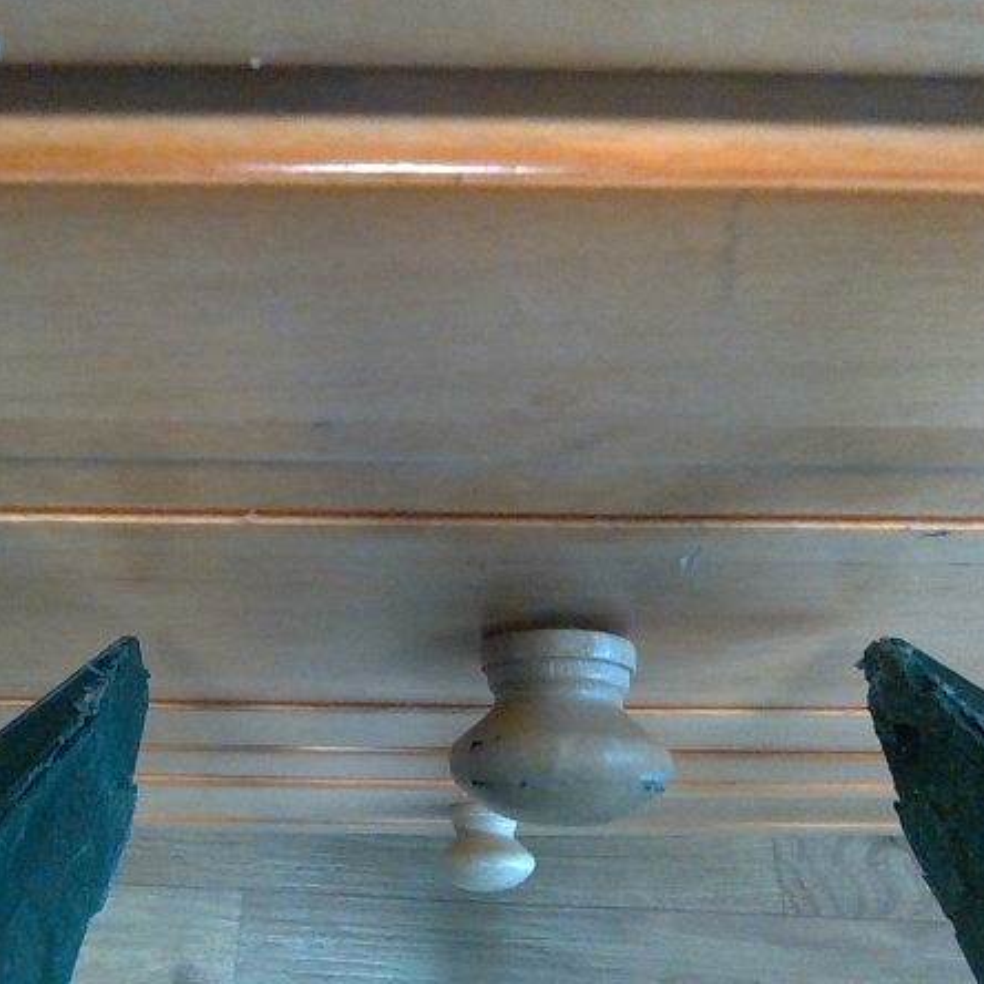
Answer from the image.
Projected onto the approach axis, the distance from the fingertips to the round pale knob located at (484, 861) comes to 0.066 meters.
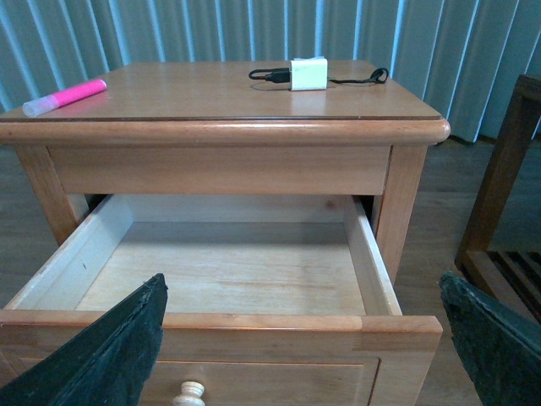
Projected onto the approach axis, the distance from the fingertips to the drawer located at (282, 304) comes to 0.202 meters.
